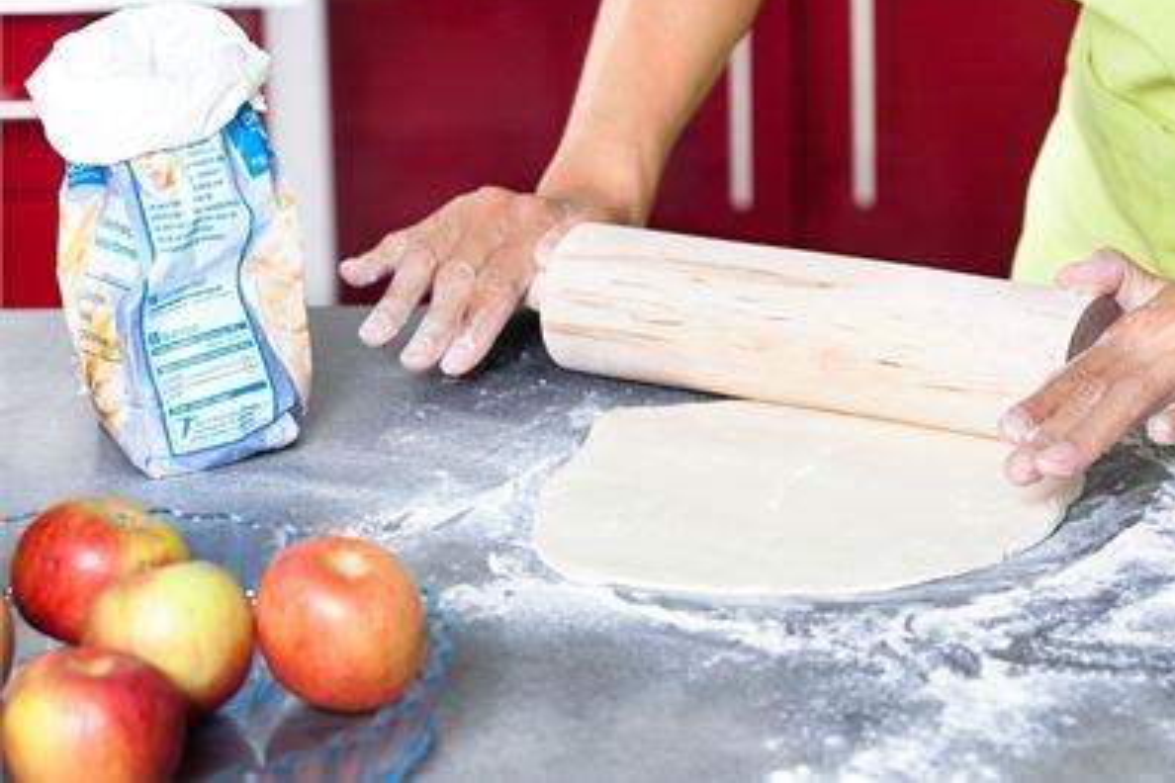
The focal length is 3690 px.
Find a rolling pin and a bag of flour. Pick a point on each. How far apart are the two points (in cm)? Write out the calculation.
Rolling pin: pixel (808, 324), depth ~ 170.5 cm
Bag of flour: pixel (176, 238), depth ~ 158.4 cm
Gap across the image ~ 27.8 cm
Depth gap = 170.5 - 158.4 = 12.1 cm
Total distance = sqrt(gap across the image**2 + depth gap**2) = sqrt(27.8**2 + 12.1**2) = 30.3 cm
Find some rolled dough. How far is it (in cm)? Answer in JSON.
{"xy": [784, 502], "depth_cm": 159.5}
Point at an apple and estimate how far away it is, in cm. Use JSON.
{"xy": [342, 624], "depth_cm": 130.7}
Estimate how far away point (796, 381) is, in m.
1.71
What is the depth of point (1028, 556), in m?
1.54
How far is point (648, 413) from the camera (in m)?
1.72
